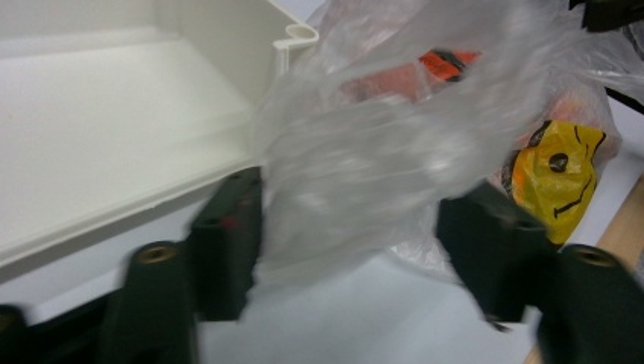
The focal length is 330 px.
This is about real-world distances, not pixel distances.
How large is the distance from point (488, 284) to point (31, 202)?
0.685 feet

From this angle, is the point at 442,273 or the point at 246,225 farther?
the point at 442,273

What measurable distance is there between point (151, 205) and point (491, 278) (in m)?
0.171

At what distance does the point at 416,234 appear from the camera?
0.693 ft

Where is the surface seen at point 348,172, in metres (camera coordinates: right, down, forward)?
(0.007, -0.003, 0.083)

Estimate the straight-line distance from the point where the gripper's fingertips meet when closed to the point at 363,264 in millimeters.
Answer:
89

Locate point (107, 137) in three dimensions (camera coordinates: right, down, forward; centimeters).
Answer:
(-13.5, -2.8, 20.6)

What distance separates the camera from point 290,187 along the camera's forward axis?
0.288 ft

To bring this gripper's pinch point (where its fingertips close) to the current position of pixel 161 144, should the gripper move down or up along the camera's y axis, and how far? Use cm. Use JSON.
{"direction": "up", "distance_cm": 3.2}

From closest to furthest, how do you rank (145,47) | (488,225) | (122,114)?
(488,225) → (122,114) → (145,47)

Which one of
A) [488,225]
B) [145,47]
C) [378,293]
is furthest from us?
[145,47]

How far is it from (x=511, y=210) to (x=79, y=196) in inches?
7.89

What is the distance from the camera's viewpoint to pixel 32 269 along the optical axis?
14.8cm

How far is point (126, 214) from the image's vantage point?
0.174 meters

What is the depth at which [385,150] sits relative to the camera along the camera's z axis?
3.18 inches

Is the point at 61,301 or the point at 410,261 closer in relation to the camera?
the point at 61,301

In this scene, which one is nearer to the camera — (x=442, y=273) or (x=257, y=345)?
(x=257, y=345)

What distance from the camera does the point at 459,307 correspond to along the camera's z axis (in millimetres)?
187

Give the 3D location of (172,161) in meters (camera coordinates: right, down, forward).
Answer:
(-0.094, -0.013, 0.206)

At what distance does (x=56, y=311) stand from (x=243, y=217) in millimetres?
121

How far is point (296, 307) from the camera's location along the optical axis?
0.538 ft

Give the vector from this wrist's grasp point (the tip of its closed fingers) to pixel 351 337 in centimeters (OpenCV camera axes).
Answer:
(0.5, 6.9, 4.8)

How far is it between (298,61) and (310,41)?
13 millimetres

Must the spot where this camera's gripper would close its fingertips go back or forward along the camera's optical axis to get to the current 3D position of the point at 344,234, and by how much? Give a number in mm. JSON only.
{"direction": "back", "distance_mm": 27}

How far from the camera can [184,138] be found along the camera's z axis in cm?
22.0

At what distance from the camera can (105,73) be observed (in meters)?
0.244

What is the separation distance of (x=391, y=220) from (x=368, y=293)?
109 millimetres
